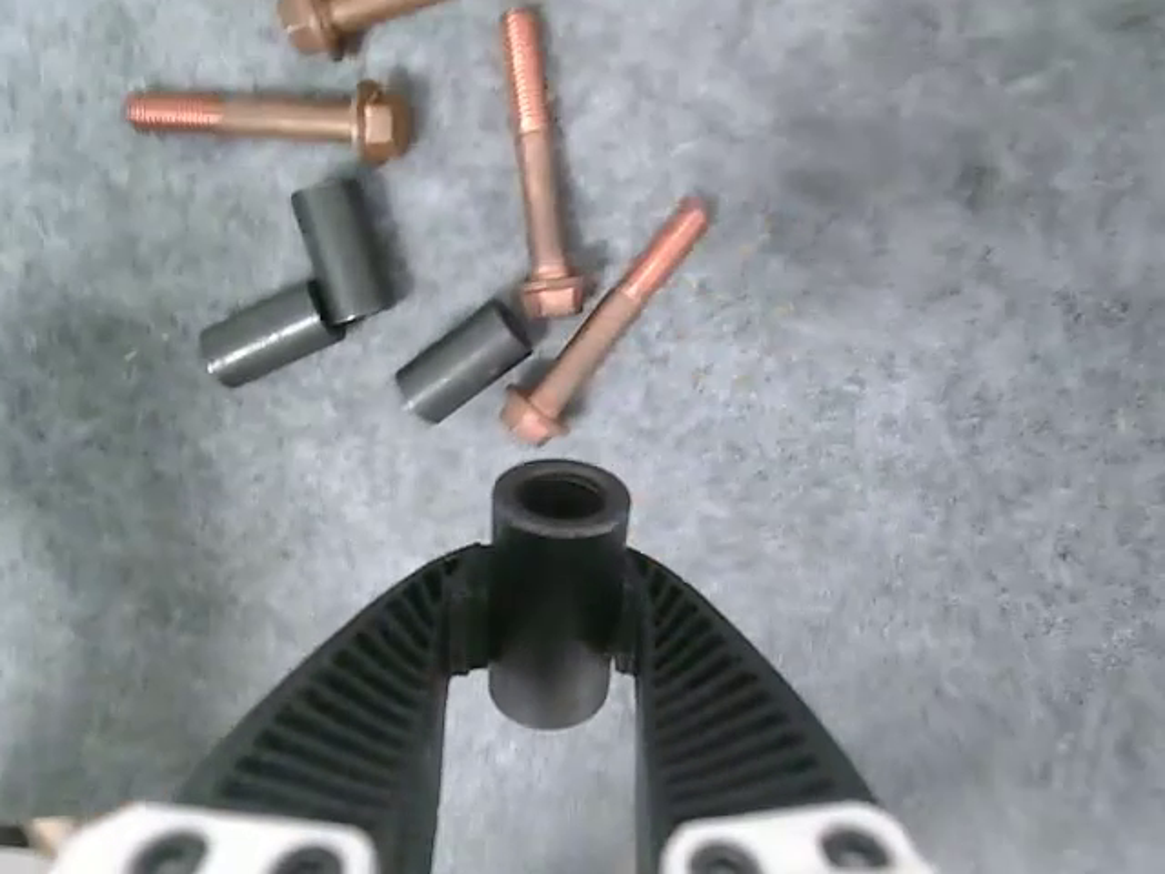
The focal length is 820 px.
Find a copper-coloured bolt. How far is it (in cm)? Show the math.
Pixel: (532, 414)
Edges: (515, 433), (709, 223)
Size in pixels = √((709 - 515)² + (433 - 223)²) = 286 px
Physical size ≈ 7.4 cm
Depth = focal length · physical size / size in pixels = 820 · 7.4 / 286 = 21.2 cm
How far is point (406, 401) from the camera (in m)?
0.22
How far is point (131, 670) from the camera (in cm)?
25.6
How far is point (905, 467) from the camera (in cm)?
22.7
